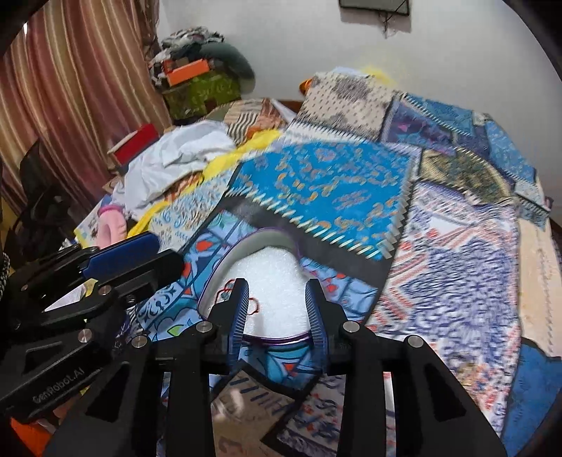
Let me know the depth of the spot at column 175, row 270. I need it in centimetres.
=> 9.7 centimetres
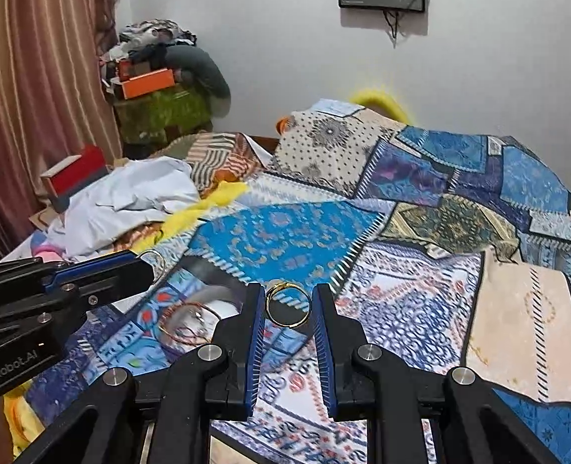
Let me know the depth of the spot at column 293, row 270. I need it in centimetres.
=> 38.9 centimetres
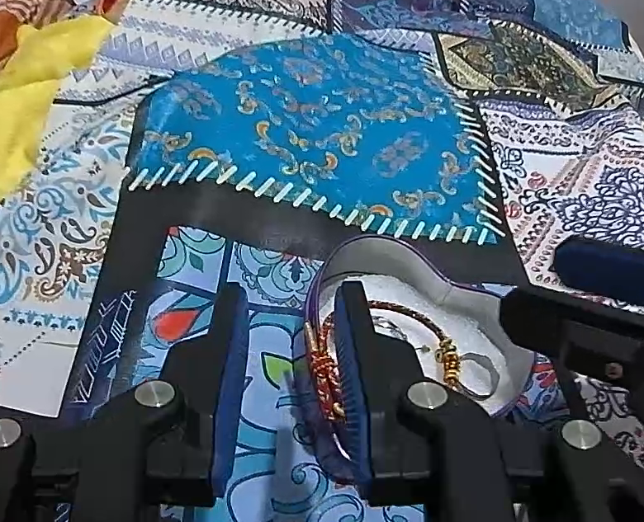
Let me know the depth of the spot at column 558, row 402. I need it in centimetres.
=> 20.2 centimetres
